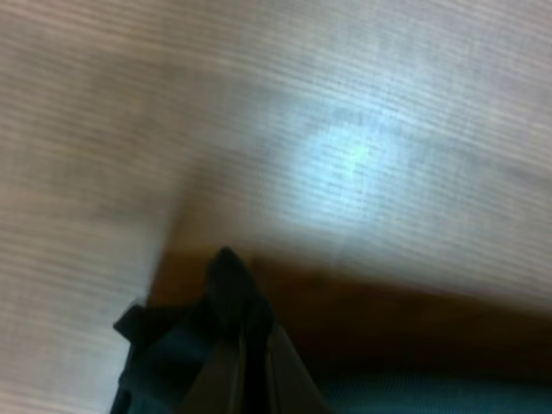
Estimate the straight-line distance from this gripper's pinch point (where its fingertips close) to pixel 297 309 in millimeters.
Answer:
126

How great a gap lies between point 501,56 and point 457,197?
7.5cm

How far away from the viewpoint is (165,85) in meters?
0.19

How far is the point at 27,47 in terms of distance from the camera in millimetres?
176

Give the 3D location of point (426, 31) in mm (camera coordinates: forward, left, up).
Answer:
(191, -75, 88)

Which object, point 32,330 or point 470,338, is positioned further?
point 470,338

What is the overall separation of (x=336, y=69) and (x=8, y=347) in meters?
0.24

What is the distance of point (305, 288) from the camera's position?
21.5cm

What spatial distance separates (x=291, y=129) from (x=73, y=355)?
0.594 feet

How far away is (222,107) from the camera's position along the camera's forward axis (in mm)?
191

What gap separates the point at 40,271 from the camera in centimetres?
20.0

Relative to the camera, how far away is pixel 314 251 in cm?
21.1

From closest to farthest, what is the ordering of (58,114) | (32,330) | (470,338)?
(58,114) → (32,330) → (470,338)

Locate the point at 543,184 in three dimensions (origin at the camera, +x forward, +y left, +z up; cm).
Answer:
(21.3, -14.8, 1.2)

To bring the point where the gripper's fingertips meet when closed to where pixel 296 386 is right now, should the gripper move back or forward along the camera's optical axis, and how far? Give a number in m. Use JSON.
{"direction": "back", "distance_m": 0.033}

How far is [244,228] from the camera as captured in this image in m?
0.20

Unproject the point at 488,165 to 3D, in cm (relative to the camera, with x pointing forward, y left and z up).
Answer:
(20.8, -11.5, 2.3)

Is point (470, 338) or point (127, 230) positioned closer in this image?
point (127, 230)

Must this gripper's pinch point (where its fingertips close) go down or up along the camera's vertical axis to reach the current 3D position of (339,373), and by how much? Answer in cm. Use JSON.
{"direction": "down", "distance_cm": 6.5}

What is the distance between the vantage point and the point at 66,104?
18.3 centimetres

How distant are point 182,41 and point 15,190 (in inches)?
4.62

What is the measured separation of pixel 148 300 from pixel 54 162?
0.296 ft

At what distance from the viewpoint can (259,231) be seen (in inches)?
8.09

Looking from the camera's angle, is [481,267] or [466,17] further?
[481,267]

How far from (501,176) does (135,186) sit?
20.0cm

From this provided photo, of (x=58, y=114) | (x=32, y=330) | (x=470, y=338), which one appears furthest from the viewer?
(x=470, y=338)

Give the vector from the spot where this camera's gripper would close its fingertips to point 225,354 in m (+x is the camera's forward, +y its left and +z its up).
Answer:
(-0.022, 0.004, 0.005)
